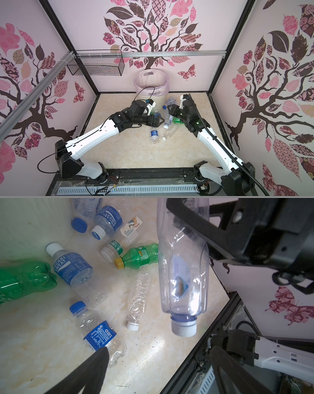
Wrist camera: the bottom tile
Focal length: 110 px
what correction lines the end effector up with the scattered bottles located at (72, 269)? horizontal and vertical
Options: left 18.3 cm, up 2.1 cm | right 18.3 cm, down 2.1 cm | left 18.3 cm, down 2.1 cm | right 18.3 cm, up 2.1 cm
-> left 18.3 cm, up 2.1 cm
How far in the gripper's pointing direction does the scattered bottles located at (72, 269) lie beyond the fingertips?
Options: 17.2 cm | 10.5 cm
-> 17.2 cm
